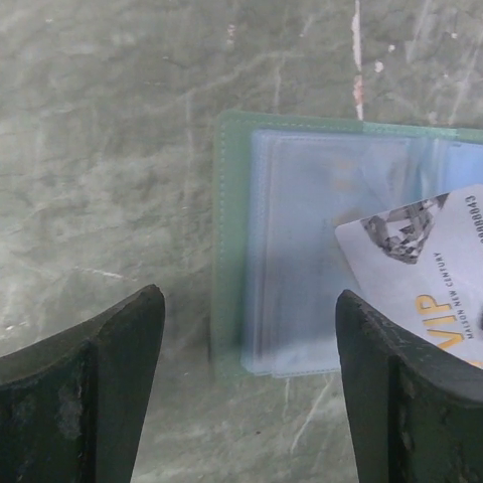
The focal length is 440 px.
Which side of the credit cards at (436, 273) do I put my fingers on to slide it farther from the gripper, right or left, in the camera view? left
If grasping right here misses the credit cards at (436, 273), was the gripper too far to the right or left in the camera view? left
